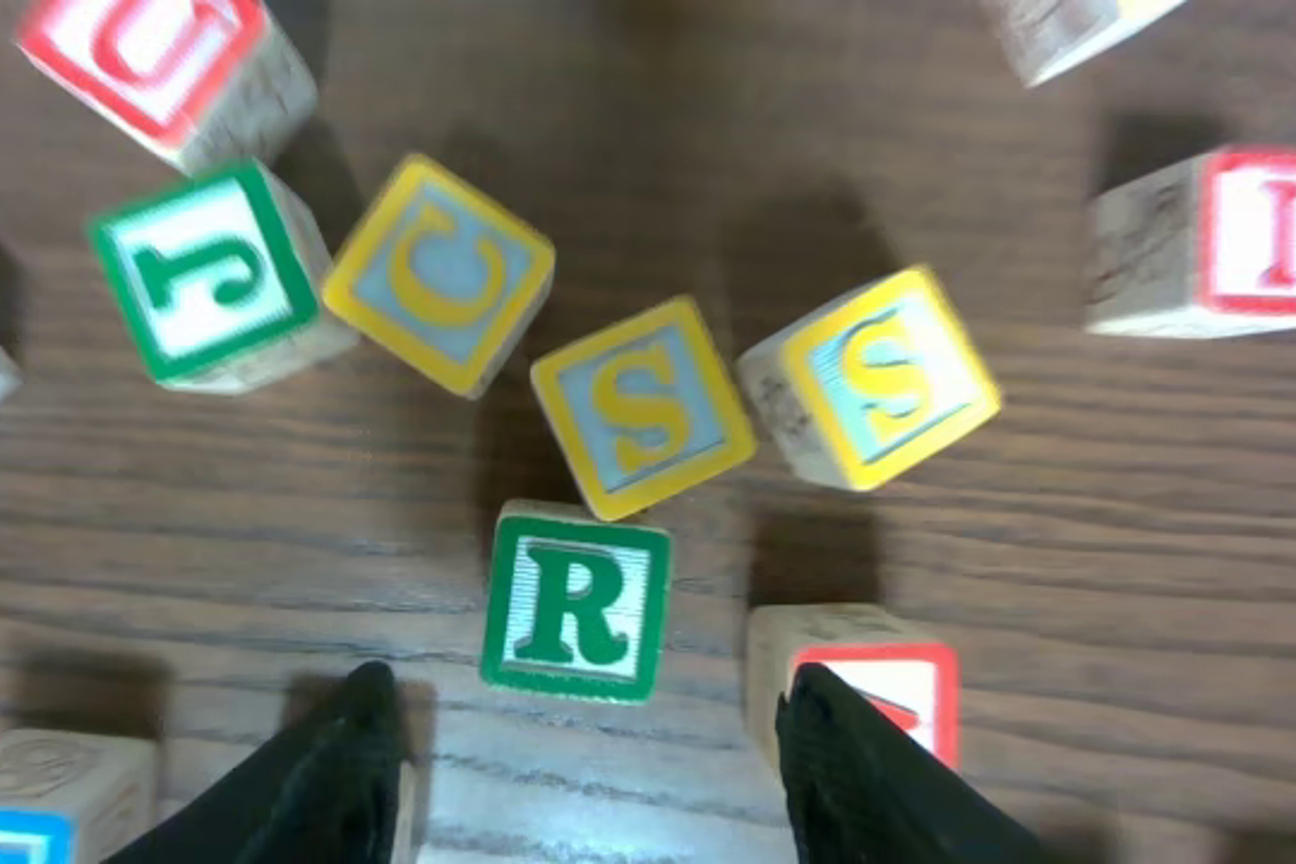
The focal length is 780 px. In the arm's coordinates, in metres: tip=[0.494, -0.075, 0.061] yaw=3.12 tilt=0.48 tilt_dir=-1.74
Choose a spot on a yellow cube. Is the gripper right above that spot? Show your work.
Yellow cube: at (634, 387)
Spot straight below the gripper: (561, 637)
Error right in the image ≈ 0.012 m
Error up in the image ≈ 0.042 m
Image right, in the arm's axes = (cos(yaw), sin(yaw)) = (cos(3.12), sin(3.12)) = (-1.000, 0.022)
Image up, in the arm's axes = (-sin(yaw), cos(yaw)) = (-0.022, -1.000)
Move = error right × image right + error up × image up = 0.012 × (-1.000, 0.022) + 0.042 × (-0.022, -1.000) = (-0.013, -0.042) m
New position = tip + move = (0.494, -0.075) + (-0.013, -0.042) = (0.481, -0.117) m
Distance to move = √((-0.013)² + (-0.042)²) = 0.044 m
Lined up (within 0.02 m)? 0.044 ≥ 0.02, so no
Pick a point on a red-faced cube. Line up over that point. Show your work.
Red-faced cube: at (186, 68)
Spot straight below the gripper: (561, 637)
Error right in the image ≈ -0.062 m
Error up in the image ≈ 0.094 m
Image right, in the arm's axes = (cos(yaw), sin(yaw)) = (cos(3.12), sin(3.12)) = (-1.000, 0.022)
Image up, in the arm's axes = (-sin(yaw), cos(yaw)) = (-0.022, -1.000)
Move = error right × image right + error up × image up = -0.062 × (-1.000, 0.022) + 0.094 × (-0.022, -1.000) = (0.060, -0.095) m
New position = tip + move = (0.494, -0.075) + (0.060, -0.095) = (0.554, -0.170) m
Distance to move = √(0.060² + (-0.095)²) = 0.112 m
Lined up before the move (within 0.02 m)? 0.112 ≥ 0.02, so no
